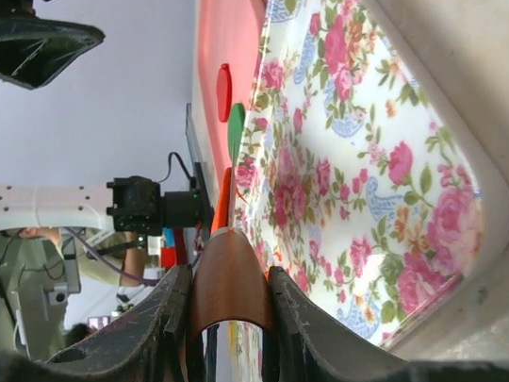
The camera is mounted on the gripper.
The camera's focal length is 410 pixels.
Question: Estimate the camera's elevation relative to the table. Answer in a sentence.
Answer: The camera is at 3.8 in.

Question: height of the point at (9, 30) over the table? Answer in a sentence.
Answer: Its height is 7.1 in.

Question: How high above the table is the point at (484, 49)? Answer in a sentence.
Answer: It's 0.0 in up.

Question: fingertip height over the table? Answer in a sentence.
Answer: The tips are 2.7 in up.

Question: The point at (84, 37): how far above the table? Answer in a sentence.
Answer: It's 5.2 in up.

